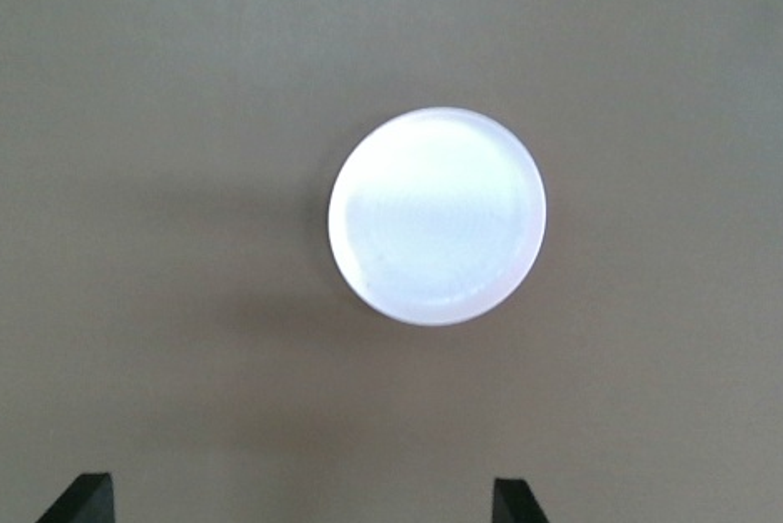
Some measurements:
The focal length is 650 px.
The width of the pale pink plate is 18.8 cm.
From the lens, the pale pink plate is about 56.2 cm away.
